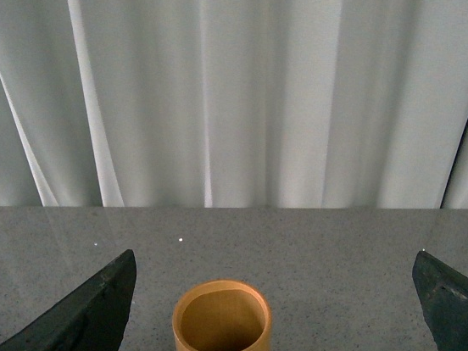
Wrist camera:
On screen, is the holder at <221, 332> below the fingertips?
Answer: Yes.
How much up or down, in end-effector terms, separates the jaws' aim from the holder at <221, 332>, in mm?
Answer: Should be 220 millimeters down.
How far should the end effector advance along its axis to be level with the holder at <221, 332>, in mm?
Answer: Around 136 millimeters forward.
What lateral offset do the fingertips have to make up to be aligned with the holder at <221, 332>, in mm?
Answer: 26 millimeters to the left or so.
